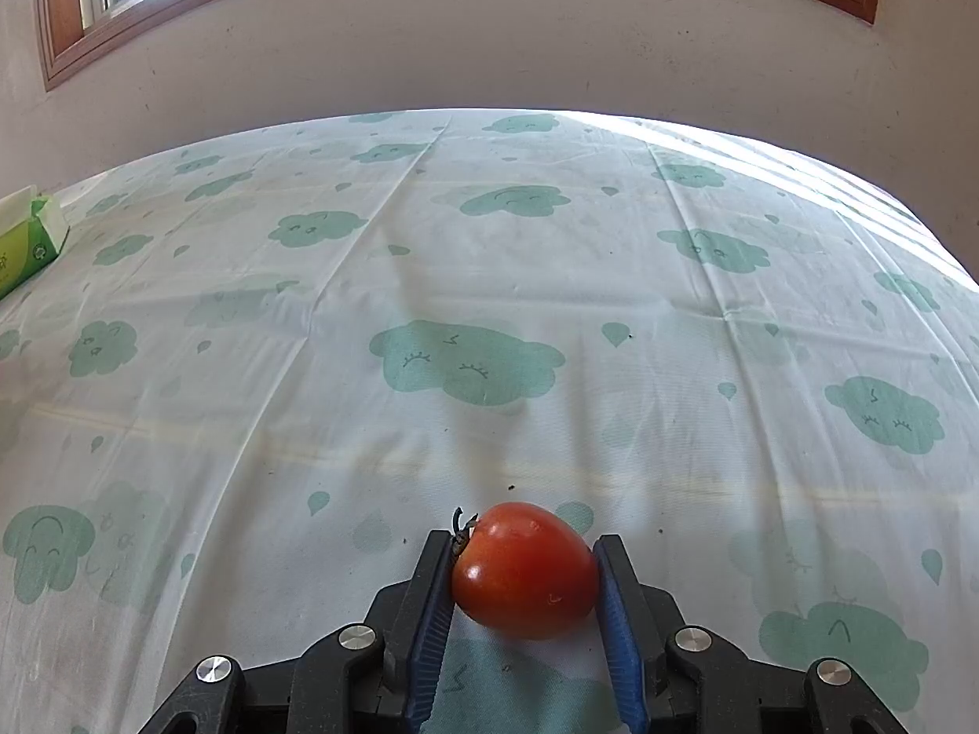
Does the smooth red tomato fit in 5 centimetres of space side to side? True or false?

true

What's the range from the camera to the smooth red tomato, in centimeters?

9.9

